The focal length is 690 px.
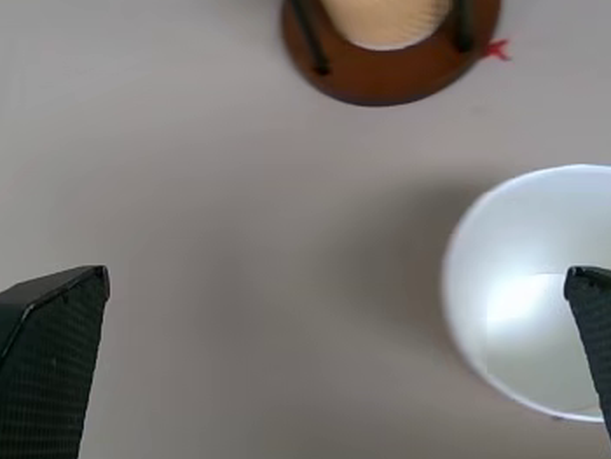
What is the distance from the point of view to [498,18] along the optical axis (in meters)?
0.321

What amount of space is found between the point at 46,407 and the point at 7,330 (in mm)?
11

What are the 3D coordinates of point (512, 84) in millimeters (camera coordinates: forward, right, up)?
(309, 91, 64)

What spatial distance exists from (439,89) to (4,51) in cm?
24.9

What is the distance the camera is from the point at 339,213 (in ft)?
1.012

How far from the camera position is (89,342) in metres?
0.095

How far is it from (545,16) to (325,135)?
0.365 ft

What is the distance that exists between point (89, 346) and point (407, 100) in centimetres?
24.5

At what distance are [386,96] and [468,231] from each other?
121mm

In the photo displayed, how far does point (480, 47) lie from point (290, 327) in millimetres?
150

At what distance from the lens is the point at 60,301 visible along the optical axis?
8.3 centimetres

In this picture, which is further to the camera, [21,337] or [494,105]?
[494,105]

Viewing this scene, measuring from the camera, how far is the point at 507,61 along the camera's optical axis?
313mm

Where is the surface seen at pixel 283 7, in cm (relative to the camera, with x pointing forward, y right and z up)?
(34.4, -1.1, 11.0)

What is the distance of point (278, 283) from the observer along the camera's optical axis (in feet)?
0.996

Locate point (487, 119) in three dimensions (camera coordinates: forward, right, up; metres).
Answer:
(0.307, 0.079, 0.048)

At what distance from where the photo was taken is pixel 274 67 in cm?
34.1

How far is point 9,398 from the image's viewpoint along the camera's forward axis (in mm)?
67

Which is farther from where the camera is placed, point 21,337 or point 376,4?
point 376,4

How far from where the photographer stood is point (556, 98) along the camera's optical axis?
303 millimetres
